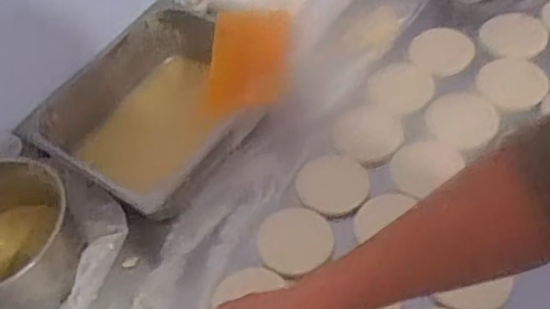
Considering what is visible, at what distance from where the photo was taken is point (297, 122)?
956 millimetres

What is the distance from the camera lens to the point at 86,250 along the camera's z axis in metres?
0.84

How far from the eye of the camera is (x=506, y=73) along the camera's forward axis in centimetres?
98.4

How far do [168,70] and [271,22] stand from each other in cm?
17.8

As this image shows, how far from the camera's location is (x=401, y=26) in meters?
1.08

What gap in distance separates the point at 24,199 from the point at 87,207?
95 millimetres

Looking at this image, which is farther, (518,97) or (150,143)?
(150,143)

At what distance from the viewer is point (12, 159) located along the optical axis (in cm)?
84.5

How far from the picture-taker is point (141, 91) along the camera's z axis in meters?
1.01

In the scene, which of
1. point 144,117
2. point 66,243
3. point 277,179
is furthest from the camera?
point 144,117

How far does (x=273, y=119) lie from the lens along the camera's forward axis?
955mm

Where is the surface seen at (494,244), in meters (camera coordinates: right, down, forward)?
(0.182, 0.074, 0.558)

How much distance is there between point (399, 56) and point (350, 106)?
5.11 inches

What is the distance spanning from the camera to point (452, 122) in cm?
94.0

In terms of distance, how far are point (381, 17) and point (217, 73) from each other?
0.30 m

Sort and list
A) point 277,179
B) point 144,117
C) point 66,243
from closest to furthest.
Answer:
1. point 66,243
2. point 277,179
3. point 144,117

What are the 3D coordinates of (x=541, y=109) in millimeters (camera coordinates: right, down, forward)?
(368, -63, 929)

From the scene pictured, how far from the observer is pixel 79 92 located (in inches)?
37.97

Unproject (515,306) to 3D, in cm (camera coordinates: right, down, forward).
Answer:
(27.1, 17.2, 76.4)

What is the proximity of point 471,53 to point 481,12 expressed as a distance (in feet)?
0.34

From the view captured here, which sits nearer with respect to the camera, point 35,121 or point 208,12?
point 35,121

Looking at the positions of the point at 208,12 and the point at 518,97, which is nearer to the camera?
the point at 518,97

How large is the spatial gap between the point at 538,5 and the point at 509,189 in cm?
64.3
